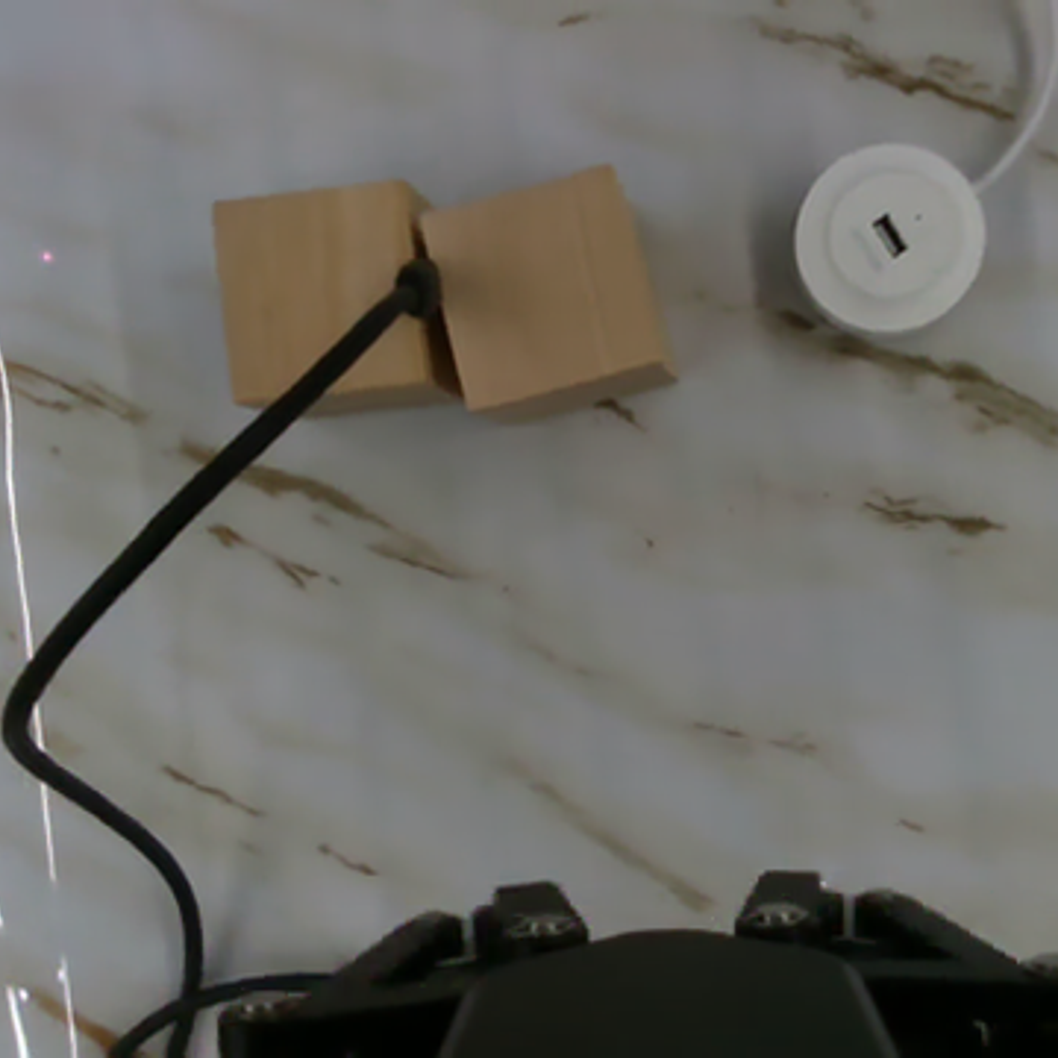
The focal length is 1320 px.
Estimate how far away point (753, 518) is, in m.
0.446
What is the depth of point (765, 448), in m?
0.445
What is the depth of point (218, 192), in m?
0.458
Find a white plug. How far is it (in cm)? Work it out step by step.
Pixel: (889, 224)
Edges: (891, 145), (891, 333)
Span in pixels = 333 - 145 = 188 px
Physical span ≈ 5.9 cm
Distance = focal length × physical span / span in pixels = 1320 × 5.9 / 188 = 41.4 cm
